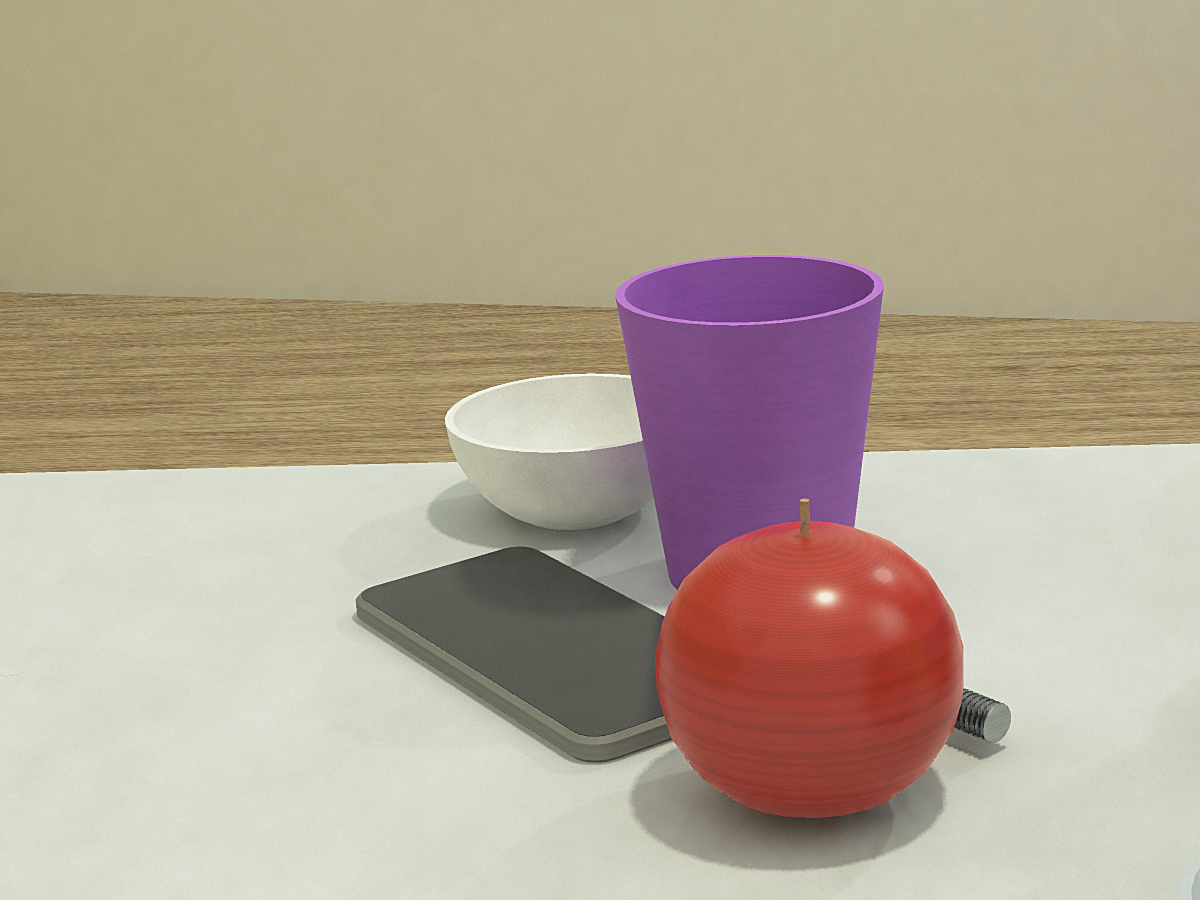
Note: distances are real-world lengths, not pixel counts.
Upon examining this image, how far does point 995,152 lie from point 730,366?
273.1 centimetres

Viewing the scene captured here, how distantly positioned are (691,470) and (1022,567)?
12.4 cm

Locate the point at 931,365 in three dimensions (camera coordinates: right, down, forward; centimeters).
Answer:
(47.5, -12.1, 321.2)

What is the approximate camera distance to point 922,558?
0.774 meters

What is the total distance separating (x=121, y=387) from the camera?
10.923 ft

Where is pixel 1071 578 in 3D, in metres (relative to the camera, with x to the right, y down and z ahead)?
(0.158, 0.043, 0.750)

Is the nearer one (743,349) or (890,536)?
(743,349)

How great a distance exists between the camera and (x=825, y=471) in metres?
0.726

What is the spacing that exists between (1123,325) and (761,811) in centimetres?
286.7

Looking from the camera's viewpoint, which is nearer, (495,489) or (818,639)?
(818,639)

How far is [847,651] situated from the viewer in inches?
22.20

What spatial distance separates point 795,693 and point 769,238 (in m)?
2.959

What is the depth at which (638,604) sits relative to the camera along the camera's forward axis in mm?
728

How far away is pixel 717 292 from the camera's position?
77.8 centimetres

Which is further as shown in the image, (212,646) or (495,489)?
(495,489)

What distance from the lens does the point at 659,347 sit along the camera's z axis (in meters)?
0.713

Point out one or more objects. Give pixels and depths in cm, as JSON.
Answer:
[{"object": "bowl", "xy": [555, 424], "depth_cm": 86.6}]

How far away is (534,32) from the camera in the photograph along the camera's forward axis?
3488 mm
